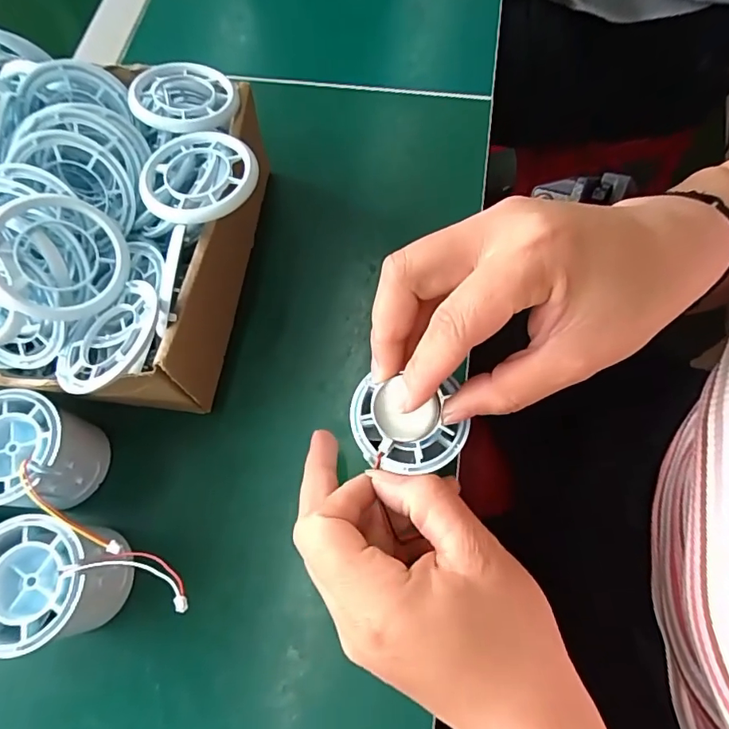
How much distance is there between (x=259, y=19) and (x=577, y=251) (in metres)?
0.534

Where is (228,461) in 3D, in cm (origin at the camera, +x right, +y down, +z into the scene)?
(-7.6, 5.4, 27.6)

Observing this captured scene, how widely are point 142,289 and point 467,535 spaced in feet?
0.587

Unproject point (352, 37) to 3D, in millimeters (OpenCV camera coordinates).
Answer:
(-13, -363, 544)

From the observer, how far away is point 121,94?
10.34 inches

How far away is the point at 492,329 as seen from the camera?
0.608 ft

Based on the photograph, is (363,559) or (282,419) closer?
(363,559)

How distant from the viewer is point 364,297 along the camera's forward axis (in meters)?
0.309

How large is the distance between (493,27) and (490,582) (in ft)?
1.695

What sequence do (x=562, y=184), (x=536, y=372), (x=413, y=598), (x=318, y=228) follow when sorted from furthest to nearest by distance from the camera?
(x=318, y=228) → (x=562, y=184) → (x=536, y=372) → (x=413, y=598)

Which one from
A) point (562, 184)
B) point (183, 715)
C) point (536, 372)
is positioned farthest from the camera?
point (562, 184)

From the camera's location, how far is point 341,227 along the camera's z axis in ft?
1.135

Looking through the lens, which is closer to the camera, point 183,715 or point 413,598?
point 413,598

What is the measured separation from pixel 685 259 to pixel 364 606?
0.608ft

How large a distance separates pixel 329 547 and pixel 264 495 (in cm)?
9.1

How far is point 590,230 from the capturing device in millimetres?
176

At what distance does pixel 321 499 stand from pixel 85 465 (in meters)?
0.139

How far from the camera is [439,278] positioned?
193 millimetres

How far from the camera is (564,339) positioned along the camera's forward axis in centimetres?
19.2

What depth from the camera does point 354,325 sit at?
30.4 cm

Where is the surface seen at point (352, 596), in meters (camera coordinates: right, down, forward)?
(-0.004, 0.084, 0.178)

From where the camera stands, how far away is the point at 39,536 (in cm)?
22.1

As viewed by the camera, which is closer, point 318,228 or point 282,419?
point 282,419
